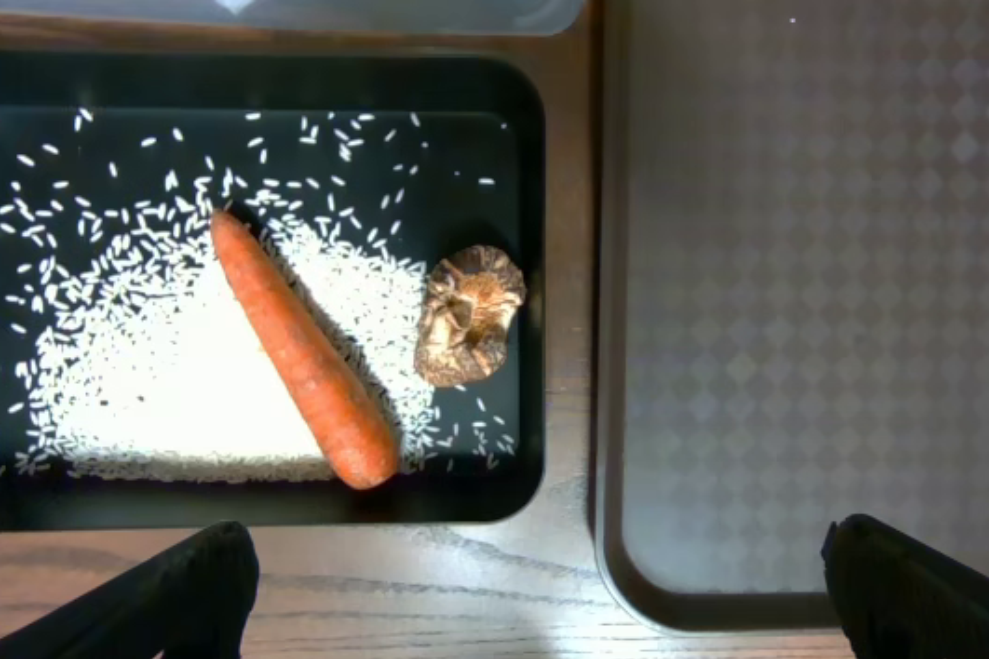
Need depth of the orange carrot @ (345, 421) from the camera. Give it in mm.
253 mm
What left/right and up/down correction puts the brown tray @ (867, 146) dead ahead of the jaws? Give it in mm.
Right by 154 mm, up by 28 mm
What translation of the gripper, in its own frame, lands the fingertips on the black tray @ (470, 90)? Give it in mm.
Left by 32 mm, up by 52 mm, forward by 214 mm
how much to nudge the hand left or right for the orange carrot
Give it in mm.
Left by 82 mm
